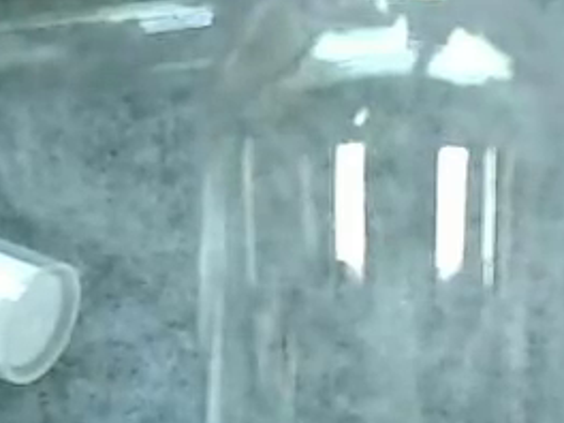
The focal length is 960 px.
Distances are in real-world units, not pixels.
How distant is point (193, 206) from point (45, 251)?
0.023 m

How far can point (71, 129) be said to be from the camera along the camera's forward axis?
0.157 meters

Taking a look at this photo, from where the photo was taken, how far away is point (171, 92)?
0.158 m

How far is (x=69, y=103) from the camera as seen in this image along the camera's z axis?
0.158m

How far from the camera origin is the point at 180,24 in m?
0.162

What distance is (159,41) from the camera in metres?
0.161

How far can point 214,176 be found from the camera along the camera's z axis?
14.9 cm

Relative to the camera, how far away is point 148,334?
14.5cm

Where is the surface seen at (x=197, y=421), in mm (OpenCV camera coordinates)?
(-12, 30, 140)

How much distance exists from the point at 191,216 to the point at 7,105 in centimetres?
3.4

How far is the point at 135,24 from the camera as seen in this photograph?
0.162 metres

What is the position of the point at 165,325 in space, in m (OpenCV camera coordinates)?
(-0.017, 0.017, 0.145)
